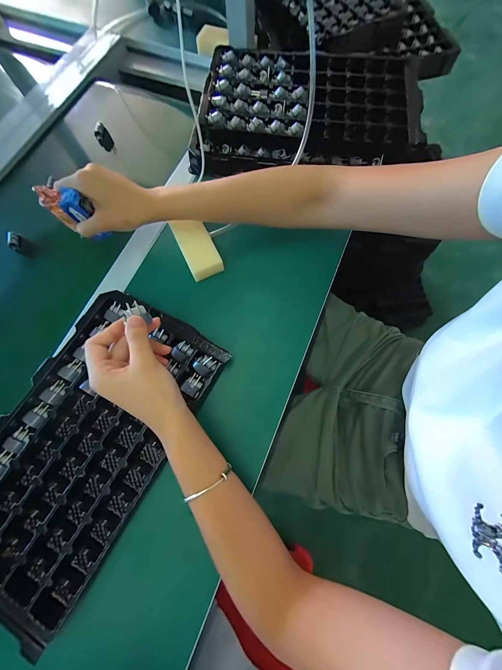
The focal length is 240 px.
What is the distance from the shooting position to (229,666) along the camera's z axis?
424 mm

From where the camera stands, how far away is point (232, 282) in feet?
1.28

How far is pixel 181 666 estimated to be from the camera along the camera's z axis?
0.29m

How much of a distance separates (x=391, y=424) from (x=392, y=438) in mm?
20

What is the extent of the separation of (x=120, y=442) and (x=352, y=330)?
0.44 m

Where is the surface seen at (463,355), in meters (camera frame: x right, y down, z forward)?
(0.196, 0.019, 0.224)

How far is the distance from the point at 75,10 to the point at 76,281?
0.77m

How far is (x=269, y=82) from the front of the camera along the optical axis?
0.42 meters

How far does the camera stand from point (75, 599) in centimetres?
25.5

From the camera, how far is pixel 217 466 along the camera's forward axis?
10.27 inches

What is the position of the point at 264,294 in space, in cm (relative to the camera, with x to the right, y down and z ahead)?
(2.1, -6.3, 38.5)

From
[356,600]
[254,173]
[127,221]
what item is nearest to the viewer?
[356,600]

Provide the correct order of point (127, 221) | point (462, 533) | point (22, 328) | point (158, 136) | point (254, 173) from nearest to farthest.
point (462, 533), point (254, 173), point (127, 221), point (22, 328), point (158, 136)

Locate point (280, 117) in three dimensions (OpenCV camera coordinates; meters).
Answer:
(0.049, -0.357, 0.399)

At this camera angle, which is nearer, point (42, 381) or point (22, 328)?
point (42, 381)

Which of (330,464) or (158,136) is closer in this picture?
(330,464)

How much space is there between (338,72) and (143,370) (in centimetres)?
58.3

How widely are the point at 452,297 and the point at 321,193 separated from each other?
94.7 cm

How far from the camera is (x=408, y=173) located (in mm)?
250

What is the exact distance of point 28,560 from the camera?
266 mm

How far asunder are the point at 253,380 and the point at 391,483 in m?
0.25

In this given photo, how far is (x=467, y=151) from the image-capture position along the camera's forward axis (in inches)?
56.79

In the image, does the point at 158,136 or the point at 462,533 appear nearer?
the point at 462,533
